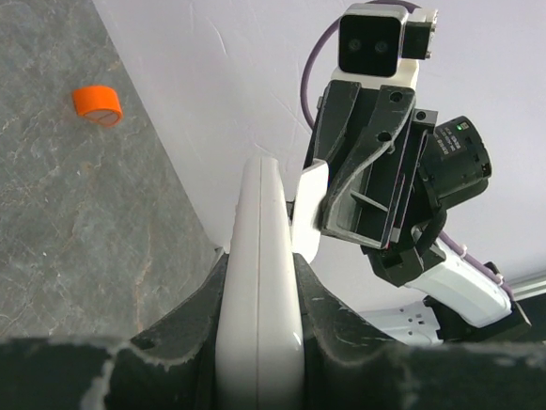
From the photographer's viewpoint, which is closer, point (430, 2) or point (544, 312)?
point (430, 2)

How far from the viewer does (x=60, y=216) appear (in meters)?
0.41

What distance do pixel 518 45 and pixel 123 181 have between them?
2.199 feet

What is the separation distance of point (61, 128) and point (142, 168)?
17.1cm

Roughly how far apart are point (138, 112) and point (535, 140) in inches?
27.67

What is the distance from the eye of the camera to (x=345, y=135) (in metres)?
0.24

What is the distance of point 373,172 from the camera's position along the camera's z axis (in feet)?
0.85

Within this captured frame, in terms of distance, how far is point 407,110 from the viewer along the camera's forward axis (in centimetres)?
24.8

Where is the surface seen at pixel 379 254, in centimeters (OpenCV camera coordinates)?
(9.6, 4.5, 36.6)

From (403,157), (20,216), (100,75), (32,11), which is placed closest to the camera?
(403,157)

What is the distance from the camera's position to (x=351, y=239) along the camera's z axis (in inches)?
9.16

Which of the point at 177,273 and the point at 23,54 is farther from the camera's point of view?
the point at 177,273

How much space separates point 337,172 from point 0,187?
11.74 inches

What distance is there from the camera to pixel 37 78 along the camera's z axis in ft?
1.46

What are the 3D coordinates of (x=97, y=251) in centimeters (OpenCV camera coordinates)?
(-19.3, 5.1, 44.2)

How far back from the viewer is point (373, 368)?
3.4 centimetres

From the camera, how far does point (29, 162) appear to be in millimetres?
388

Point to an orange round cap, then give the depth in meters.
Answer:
[97, 104], 0.503 meters
